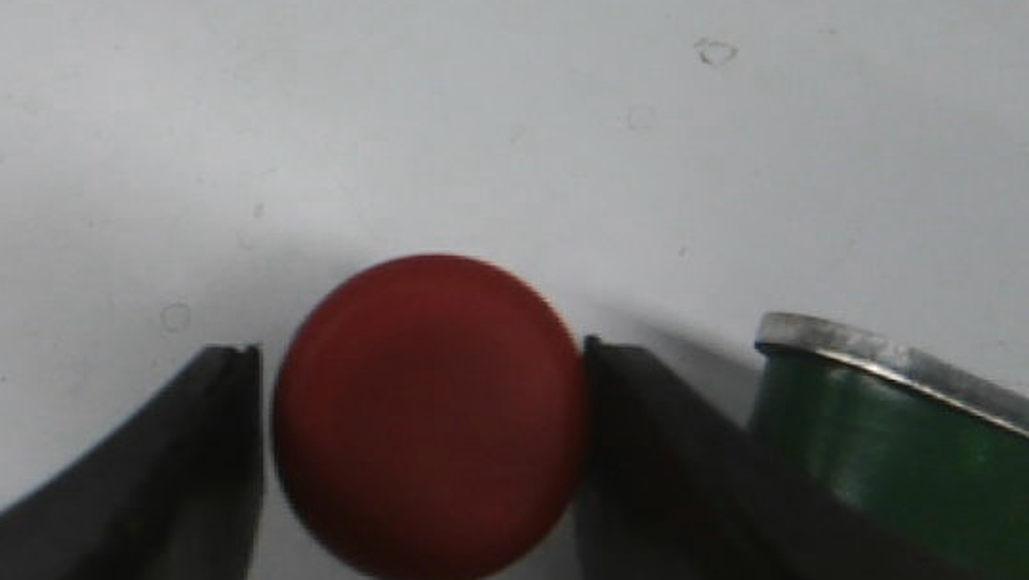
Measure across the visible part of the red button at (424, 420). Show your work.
Real size ≈ 3.8 cm
Opposite edges: (273, 420), (585, 420)
Apparent size = 585 - 273 = 312 px
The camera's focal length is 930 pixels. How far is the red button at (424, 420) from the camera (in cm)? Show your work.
Distance = focal length · real size / apparent size = 930 · 3.8 / 312 = 11.3 cm
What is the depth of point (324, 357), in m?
0.113
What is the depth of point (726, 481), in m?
0.086
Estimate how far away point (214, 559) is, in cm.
9.9
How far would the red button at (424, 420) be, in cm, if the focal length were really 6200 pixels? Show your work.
Distance = focal length · real size / apparent size = 6200 · 3.8 / 312 = 75.5 cm
